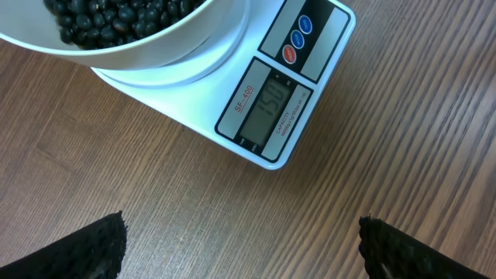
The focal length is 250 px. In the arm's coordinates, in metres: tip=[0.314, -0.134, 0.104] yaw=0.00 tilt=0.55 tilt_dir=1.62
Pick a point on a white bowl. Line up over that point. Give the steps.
White bowl: pixel (28, 23)
Where the gripper would land: (252, 193)
Gap right in the image ≈ -0.134 m
Gap up in the image ≈ 0.107 m
Image right, in the arm's axes = (cos(yaw), sin(yaw)) = (cos(0.00), sin(0.00)) = (1.000, 0.000)
Image up, in the arm's axes = (-sin(yaw), cos(yaw)) = (0.000, 1.000)
Move = gap right · image right + gap up · image up = -0.134 · (1.000, 0.000) + 0.107 · (0.000, 1.000) = (-0.134, 0.107) m
New position = tip + move = (0.314, -0.134) + (-0.134, 0.107) = (0.180, -0.027) m
Distance to move = √((-0.134)² + 0.107²) = 0.171 m
Already lined up (within 0.02 m)? 0.171 ≥ 0.02, so no
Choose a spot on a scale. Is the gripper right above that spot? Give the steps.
Scale: pixel (240, 90)
Where the gripper would land: (252, 193)
Gap right in the image ≈ -0.009 m
Gap up in the image ≈ 0.082 m
Image right, in the arm's axes = (cos(yaw), sin(yaw)) = (cos(0.00), sin(0.00)) = (1.000, 0.000)
Image up, in the arm's axes = (-sin(yaw), cos(yaw)) = (0.000, 1.000)
Move = gap right · image right + gap up · image up = -0.009 · (1.000, 0.000) + 0.082 · (0.000, 1.000) = (-0.009, 0.082) m
New position = tip + move = (0.314, -0.134) + (-0.009, 0.082) = (0.305, -0.052) m
Distance to move = √((-0.009)² + 0.082²) = 0.082 m
Lined up (within 0.02 m)? 0.082 ≥ 0.02, so no
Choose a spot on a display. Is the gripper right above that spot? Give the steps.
Display: pixel (271, 103)
Where the gripper would land: (252, 193)
Gap right in the image ≈ 0.015 m
Gap up in the image ≈ 0.073 m
Image right, in the arm's axes = (cos(yaw), sin(yaw)) = (cos(0.00), sin(0.00)) = (1.000, 0.000)
Image up, in the arm's axes = (-sin(yaw), cos(yaw)) = (0.000, 1.000)
Move = gap right · image right + gap up · image up = 0.015 · (1.000, 0.000) + 0.073 · (0.000, 1.000) = (0.015, 0.073) m
New position = tip + move = (0.314, -0.134) + (0.015, 0.073) = (0.329, -0.061) m
Distance to move = √(0.015² + 0.073²) = 0.075 m
Lined up (within 0.02 m)? 0.075 ≥ 0.02, so no
